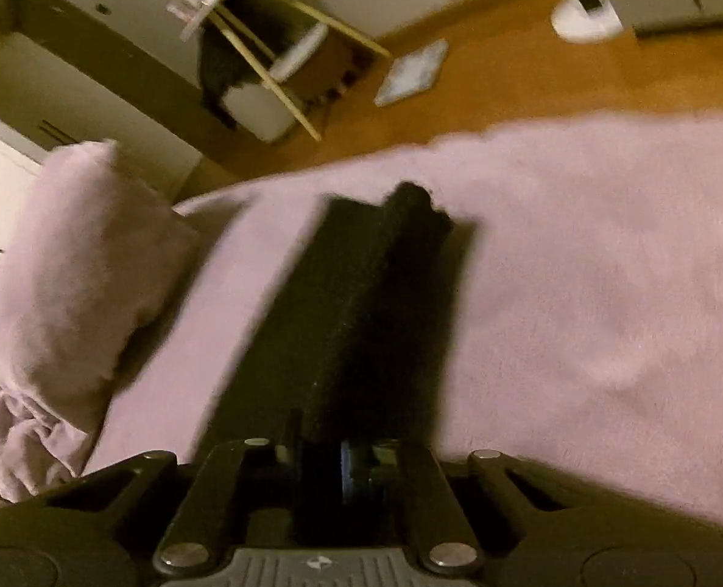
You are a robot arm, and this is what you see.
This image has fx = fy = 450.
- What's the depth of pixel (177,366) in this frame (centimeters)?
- 32.1 cm
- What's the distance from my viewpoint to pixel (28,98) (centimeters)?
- 264.0 cm
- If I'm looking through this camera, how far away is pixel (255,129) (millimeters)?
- 2164 mm
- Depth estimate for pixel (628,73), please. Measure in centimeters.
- 85.7 cm
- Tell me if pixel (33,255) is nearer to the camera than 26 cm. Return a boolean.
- false
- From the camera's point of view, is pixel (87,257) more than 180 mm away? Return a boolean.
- true
